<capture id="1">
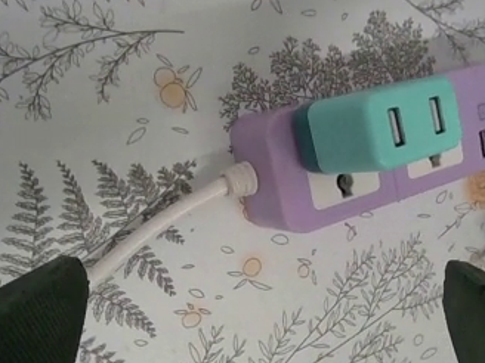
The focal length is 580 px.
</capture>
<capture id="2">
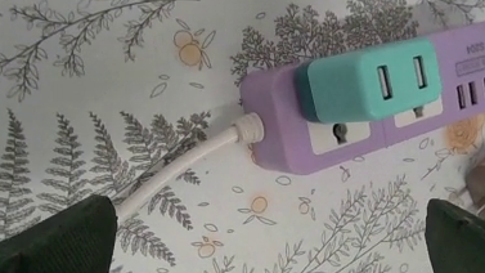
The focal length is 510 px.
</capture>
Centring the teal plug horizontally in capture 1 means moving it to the left.
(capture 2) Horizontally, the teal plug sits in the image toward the right.
